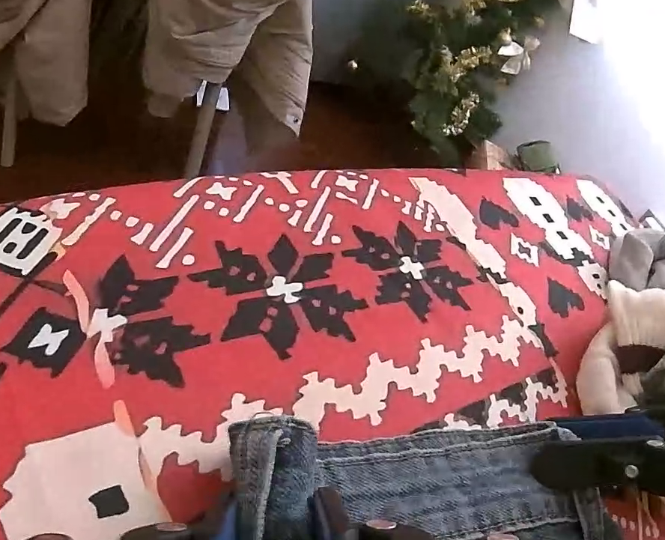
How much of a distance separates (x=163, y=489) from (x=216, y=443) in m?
0.026

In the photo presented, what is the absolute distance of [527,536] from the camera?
176 millimetres

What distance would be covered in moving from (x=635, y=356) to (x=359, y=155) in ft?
3.805

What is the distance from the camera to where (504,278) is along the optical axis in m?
0.327

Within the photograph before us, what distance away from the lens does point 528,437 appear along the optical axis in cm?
20.7

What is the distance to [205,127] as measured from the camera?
98.2 cm

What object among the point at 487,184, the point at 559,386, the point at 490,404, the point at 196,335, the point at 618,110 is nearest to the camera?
the point at 196,335

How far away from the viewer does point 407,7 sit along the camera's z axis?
1347mm

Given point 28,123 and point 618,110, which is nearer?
point 28,123

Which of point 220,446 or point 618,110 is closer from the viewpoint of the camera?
point 220,446

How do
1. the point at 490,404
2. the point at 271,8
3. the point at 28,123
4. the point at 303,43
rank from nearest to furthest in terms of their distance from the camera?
1. the point at 490,404
2. the point at 271,8
3. the point at 303,43
4. the point at 28,123

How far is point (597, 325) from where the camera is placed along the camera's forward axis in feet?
1.120

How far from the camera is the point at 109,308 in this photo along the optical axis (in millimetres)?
199

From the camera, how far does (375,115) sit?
1538 millimetres

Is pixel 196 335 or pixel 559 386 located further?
pixel 559 386

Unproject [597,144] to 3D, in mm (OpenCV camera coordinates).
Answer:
(631, -320, 1211)

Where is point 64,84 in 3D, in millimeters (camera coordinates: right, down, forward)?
(-412, -313, 783)

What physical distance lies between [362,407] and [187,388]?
7.0 cm

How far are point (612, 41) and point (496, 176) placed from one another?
100.6 cm

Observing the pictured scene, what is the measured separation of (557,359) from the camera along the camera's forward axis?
0.972 feet

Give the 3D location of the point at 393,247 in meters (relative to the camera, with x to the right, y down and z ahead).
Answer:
(0.033, -0.013, 0.301)

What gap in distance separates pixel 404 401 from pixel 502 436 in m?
0.044

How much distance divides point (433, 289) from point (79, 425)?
7.47 inches
